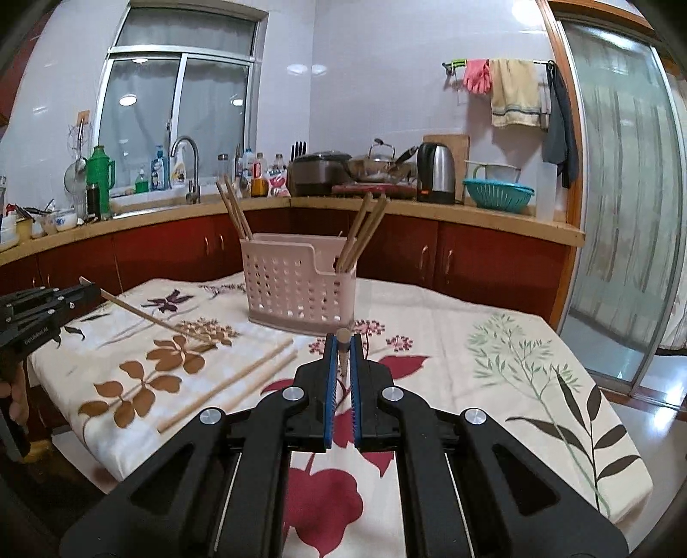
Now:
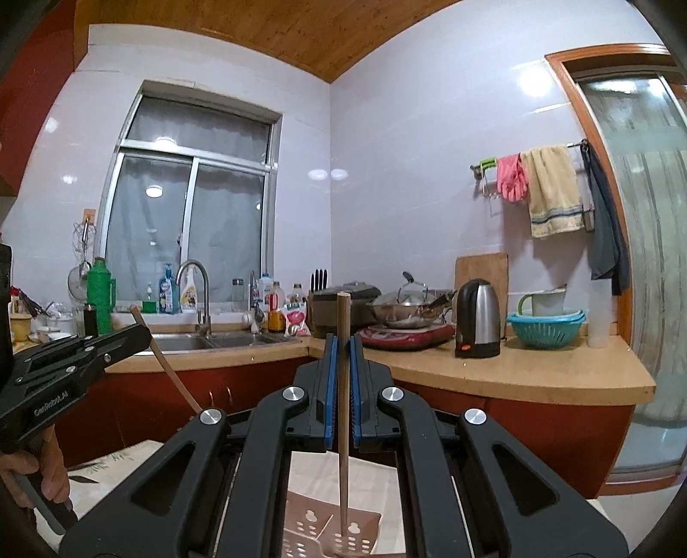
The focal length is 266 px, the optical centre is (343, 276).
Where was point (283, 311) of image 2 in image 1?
[266, 177]
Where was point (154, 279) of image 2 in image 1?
[146, 162]
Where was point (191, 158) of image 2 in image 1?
[180, 54]
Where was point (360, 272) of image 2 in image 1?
[336, 143]
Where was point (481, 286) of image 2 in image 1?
[439, 147]
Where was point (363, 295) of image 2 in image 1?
[339, 159]
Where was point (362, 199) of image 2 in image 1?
[341, 85]
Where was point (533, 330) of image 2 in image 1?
[484, 190]
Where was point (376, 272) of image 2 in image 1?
[351, 146]
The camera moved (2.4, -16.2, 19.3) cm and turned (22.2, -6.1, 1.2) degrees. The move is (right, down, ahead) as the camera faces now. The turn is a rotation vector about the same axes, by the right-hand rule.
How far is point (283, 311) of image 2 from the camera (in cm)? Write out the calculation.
Same point in image 1: (266, 177)
Lens distortion: too large to triangulate
Estimated depth ~ 131.9 cm
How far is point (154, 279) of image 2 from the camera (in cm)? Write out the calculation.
Same point in image 1: (146, 162)
Lens distortion: too large to triangulate
Estimated depth ~ 114.4 cm
